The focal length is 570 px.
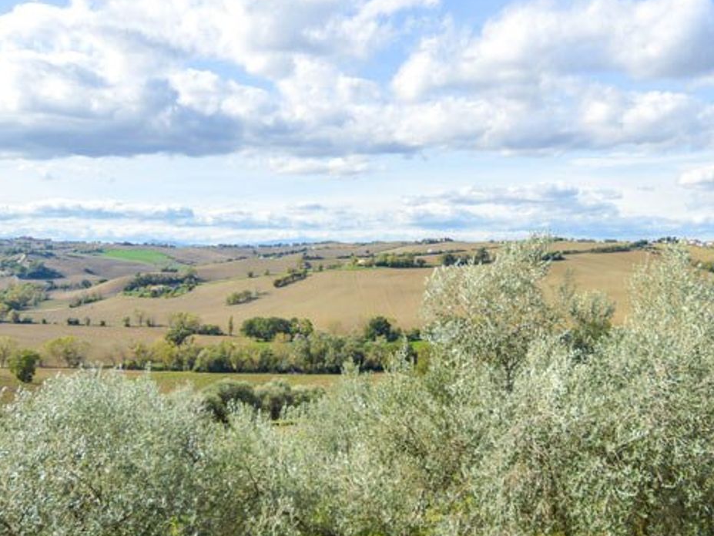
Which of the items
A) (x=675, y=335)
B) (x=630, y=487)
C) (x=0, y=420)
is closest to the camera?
(x=630, y=487)

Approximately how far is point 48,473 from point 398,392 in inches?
583

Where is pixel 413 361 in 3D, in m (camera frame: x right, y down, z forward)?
(3.20, 5.25, 30.48)

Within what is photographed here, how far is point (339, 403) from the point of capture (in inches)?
2041

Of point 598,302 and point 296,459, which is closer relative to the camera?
point 296,459

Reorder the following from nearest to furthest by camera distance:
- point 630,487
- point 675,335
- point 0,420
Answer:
point 630,487 → point 675,335 → point 0,420

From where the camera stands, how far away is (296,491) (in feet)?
79.2

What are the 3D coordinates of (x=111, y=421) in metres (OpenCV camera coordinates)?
(-13.77, 8.98, 33.22)

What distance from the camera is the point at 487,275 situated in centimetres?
3178

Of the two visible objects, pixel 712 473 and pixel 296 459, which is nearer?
pixel 712 473

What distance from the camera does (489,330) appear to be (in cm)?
2980

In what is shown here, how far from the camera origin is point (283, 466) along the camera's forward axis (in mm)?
25547

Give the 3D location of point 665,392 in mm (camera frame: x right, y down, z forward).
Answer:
(10292, 4189, 17779)

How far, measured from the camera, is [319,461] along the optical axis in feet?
86.0

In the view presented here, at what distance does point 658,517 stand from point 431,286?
18.8m

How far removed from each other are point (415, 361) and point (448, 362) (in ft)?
11.6

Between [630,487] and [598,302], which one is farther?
[598,302]

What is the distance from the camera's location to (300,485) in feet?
79.6

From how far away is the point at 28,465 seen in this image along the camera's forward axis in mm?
23516

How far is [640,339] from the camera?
22474mm

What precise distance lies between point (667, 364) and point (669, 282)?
19218 millimetres

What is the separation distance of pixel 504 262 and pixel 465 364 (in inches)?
297

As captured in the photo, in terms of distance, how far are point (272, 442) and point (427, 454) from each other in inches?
547
